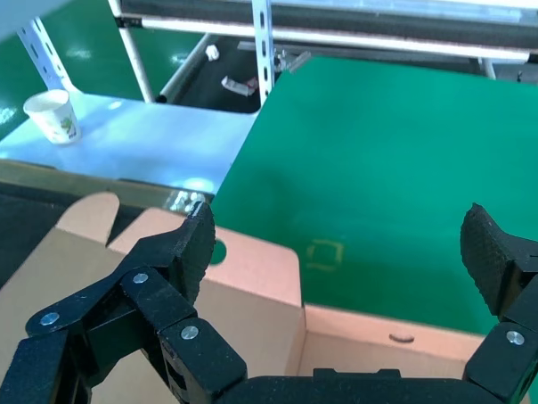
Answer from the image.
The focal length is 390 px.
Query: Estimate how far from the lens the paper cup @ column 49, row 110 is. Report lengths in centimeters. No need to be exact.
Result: 68 cm
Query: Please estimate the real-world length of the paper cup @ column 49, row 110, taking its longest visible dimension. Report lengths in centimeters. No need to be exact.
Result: 10 cm
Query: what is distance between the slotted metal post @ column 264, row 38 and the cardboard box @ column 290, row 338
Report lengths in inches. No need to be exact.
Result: 20 in
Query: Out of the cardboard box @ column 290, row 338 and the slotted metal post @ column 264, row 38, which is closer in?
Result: The cardboard box
